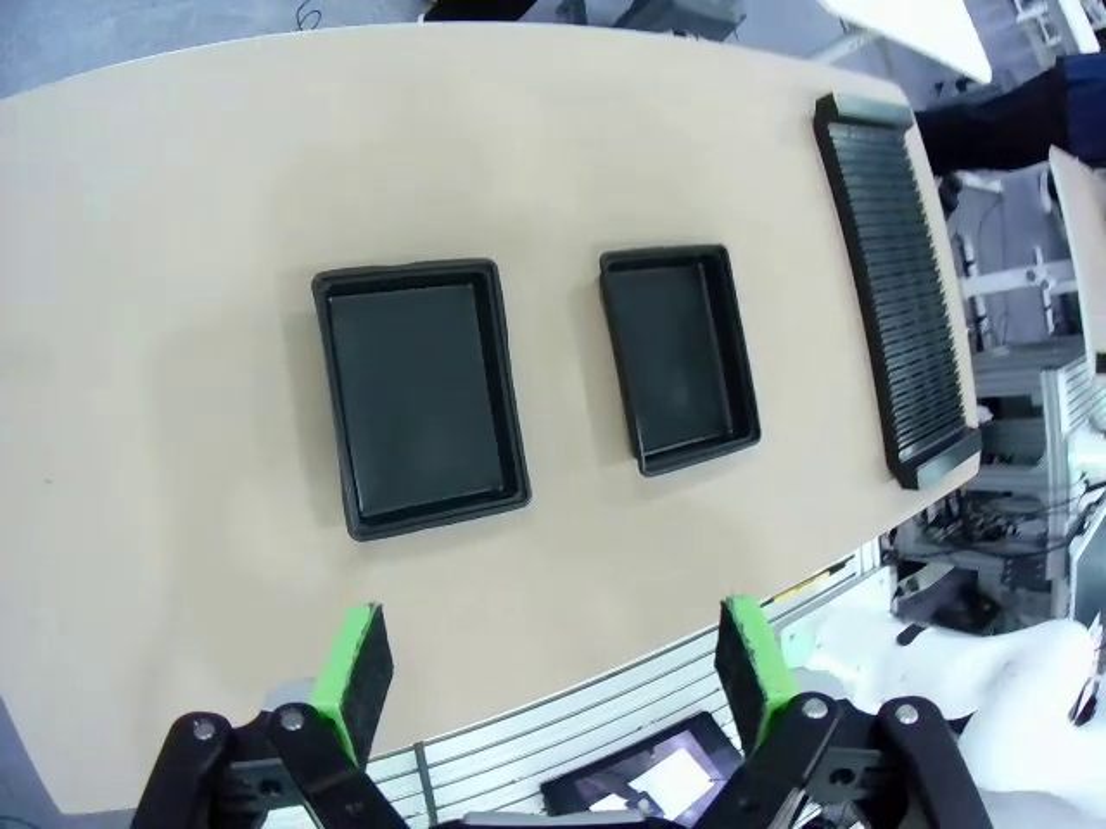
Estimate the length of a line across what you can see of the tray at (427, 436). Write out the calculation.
True size ≈ 19.0 cm
Opposite edges: (403, 266), (440, 524)
Apparent size = √((440 − 403)² + (524 − 266)²) = 261 px
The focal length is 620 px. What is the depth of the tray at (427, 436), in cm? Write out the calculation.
Distance from the camera = focal length × true size ÷ apparent size = 620 × 19.0 ÷ 261 = 45.1 cm
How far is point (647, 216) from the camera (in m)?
0.549
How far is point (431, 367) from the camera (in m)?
0.469
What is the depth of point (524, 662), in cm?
50.0
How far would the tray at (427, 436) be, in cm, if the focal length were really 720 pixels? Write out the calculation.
Distance from the camera = focal length × true size ÷ apparent size = 720 × 19.0 ÷ 261 = 52.4 cm
